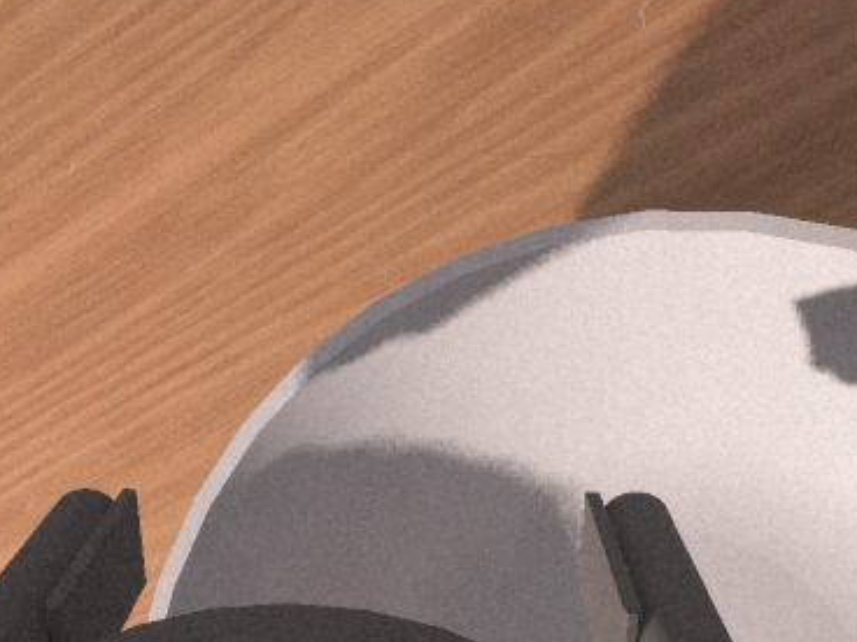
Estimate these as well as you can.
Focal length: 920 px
[request] Which horizontal and vertical shift centers the end effector on the spot at pixel [494, 277]?
(A) 2.0cm to the right, then 3.2cm up (B) 2.0cm to the right, then 3.2cm down
[reply] (A)
[request] Give the horizontal offset in the image from the fingertips to the bowl at [781, 468].
(A) 7.0cm to the left (B) 7.0cm to the right
[reply] (B)
